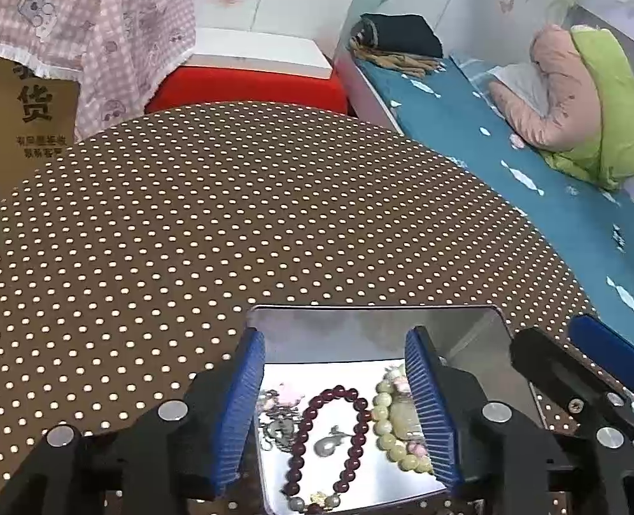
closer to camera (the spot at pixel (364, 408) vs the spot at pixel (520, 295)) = spot at pixel (364, 408)
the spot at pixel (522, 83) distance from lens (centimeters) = 133
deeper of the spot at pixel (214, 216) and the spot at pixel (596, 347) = spot at pixel (214, 216)
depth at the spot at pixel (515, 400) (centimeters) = 19
